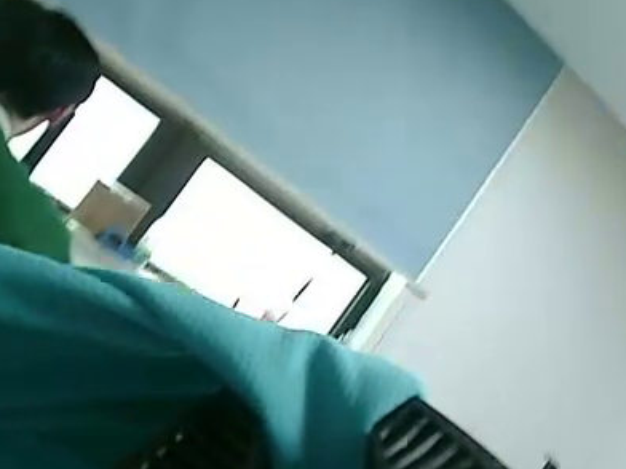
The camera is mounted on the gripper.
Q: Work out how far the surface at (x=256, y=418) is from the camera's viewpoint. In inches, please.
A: 4.6 in
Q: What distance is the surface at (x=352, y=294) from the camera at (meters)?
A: 2.697 m
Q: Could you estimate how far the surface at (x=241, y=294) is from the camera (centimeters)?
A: 257.8 cm
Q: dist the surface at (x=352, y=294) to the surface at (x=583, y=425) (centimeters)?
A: 127.7 cm
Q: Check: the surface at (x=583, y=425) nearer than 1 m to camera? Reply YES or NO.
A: NO
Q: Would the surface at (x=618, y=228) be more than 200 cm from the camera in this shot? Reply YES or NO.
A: YES
